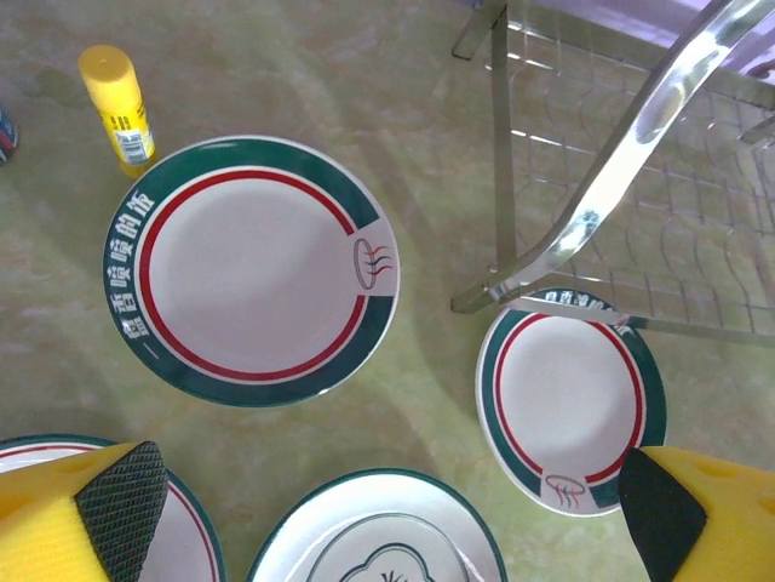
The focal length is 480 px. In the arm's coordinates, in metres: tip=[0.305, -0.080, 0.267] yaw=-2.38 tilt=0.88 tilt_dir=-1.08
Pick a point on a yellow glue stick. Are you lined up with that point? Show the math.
Yellow glue stick: at (116, 102)
Where the gripper would land, going straight down: (280, 448)
Error right in the picture ≈ -0.115 m
Error up in the picture ≈ 0.183 m
Picture right, in the arm's axes = (cos(yaw), sin(yaw)) = (cos(-2.38), sin(-2.38)) = (-0.724, -0.690)
Picture up, in the arm's axes = (-sin(yaw), cos(yaw)) = (0.690, -0.724)
Move = error right × picture right + error up × picture up = -0.115 × (-0.724, -0.690) + 0.183 × (0.690, -0.724) = (0.210, -0.053) m
New position = tip + move = (0.305, -0.080) + (0.210, -0.053) = (0.515, -0.133) m
Distance to move = √(0.210² + (-0.053)²) = 0.217 m
Lined up (within 0.02 m)? 0.217 ≥ 0.02, so no
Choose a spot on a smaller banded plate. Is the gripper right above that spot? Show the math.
Smaller banded plate: at (569, 406)
Where the gripper would land, going straight down: (280, 448)
Error right in the picture ≈ 0.233 m
Error up in the picture ≈ 0.035 m
Picture right, in the arm's axes = (cos(yaw), sin(yaw)) = (cos(-2.38), sin(-2.38)) = (-0.724, -0.690)
Picture up, in the arm's axes = (-sin(yaw), cos(yaw)) = (0.690, -0.724)
Move = error right × picture right + error up × picture up = 0.233 × (-0.724, -0.690) + 0.035 × (0.690, -0.724) = (-0.145, -0.186) m
New position = tip + move = (0.305, -0.080) + (-0.145, -0.186) = (0.160, -0.266) m
Distance to move = √((-0.145)² + (-0.186)²) = 0.236 m
Lined up (within 0.02 m)? 0.236 ≥ 0.02, so no
